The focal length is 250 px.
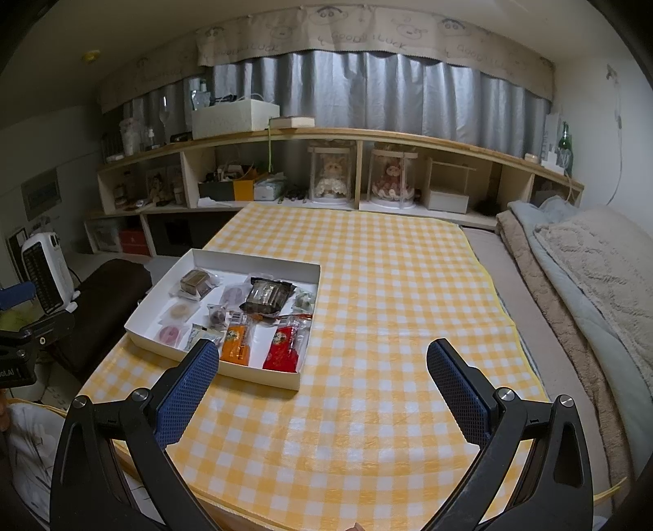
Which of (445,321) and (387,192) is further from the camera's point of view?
(387,192)

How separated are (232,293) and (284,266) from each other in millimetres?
129

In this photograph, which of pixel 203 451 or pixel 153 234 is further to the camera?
pixel 153 234

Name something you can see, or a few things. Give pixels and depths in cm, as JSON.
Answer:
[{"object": "low wooden shelf", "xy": [367, 135], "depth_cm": 72.1}, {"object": "red packet", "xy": [286, 347], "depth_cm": 36.7}, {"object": "dark foil bag", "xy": [267, 298], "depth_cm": 44.4}, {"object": "yellow-and-white checked cloth", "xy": [367, 327], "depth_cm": 45.3}, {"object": "orange packet", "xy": [239, 341], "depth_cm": 36.8}]

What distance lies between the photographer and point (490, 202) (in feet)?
3.16

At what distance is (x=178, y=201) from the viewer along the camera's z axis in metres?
1.00

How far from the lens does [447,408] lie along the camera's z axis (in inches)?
11.56

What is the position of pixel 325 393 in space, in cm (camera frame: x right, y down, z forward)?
(0.5, 18.2, 33.1)

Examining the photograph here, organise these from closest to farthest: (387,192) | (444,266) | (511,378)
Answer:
(511,378), (444,266), (387,192)

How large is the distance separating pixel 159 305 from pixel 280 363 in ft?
0.96

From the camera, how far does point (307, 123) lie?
774 millimetres

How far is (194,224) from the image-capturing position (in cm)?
102.2

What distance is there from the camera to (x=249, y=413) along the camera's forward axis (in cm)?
29.4

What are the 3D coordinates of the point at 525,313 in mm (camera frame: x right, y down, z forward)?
(515, 115, 472)

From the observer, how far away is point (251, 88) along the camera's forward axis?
3.089 feet

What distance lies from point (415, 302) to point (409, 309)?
29mm

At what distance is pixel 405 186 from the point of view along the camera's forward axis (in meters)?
0.85

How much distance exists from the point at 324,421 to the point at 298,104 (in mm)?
1145
